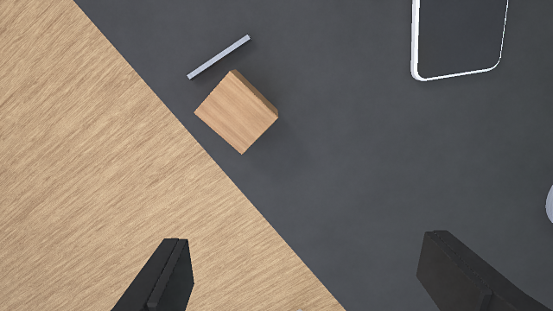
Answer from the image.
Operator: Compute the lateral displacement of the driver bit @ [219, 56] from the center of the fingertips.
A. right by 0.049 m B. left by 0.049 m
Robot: B.
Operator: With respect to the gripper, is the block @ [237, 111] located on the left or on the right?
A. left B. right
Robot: A.
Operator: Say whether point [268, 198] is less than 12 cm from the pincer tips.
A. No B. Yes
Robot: A.
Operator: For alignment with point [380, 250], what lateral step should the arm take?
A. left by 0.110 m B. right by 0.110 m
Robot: B.
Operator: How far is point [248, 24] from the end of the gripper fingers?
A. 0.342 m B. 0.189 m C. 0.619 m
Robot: B.
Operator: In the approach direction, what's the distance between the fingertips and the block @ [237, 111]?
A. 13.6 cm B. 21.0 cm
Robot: A.
